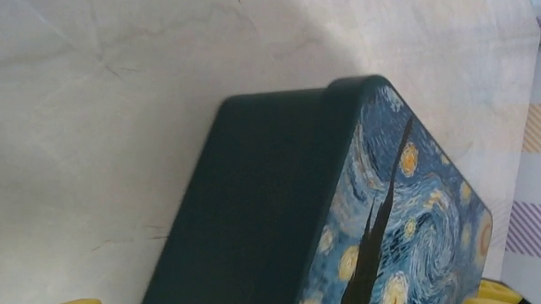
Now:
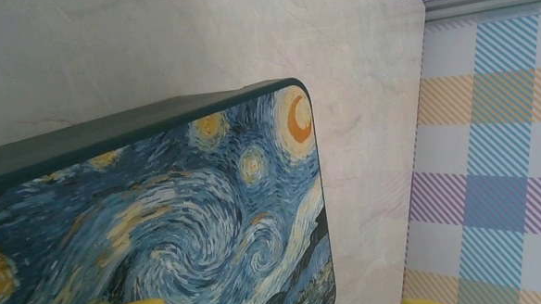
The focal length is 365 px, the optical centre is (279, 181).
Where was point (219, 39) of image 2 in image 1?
[368, 71]
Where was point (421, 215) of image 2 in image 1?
[520, 247]
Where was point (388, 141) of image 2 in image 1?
[494, 168]
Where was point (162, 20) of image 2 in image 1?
[331, 56]
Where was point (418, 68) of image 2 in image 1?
[528, 94]
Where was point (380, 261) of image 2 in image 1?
hidden
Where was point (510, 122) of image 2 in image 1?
out of view
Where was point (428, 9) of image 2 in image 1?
out of view
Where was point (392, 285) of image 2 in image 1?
out of view
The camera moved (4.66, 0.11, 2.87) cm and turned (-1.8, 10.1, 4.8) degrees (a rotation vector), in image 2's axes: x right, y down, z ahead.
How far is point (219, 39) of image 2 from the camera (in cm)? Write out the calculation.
In image 1: (368, 71)
Lens distortion: small
Corrected for the turn = (368, 71) rotated by (1.8, -10.1, -4.8) degrees = (293, 57)
Parallax in x = 293 - 219 = 74 px
Pixels from centre = 293 - 279 = 14 px
Depth = (focal length · move right - pixels from centre · move ahead) / parallax = (365 · 4.66 - 14 · 2.87) / 74 = (1700.9 - 40.18) / 74 = 1660.72 / 74 = 22.4 cm
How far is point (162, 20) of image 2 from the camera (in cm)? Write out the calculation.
In image 1: (331, 56)
Lens distortion: small
Corrected for the turn = (331, 56) rotated by (1.8, -10.1, -4.8) degrees = (255, 43)
Parallax in x = 255 - 162 = 93 px
Pixels from centre = 255 - 279 = -24 px
Depth = (focal length · move right - pixels from centre · move ahead) / parallax = (365 · 4.66 - (-24) · 2.87) / 93 = (1700.9 - (-68.88)) / 93 = 1769.78 / 93 = 19.0 cm
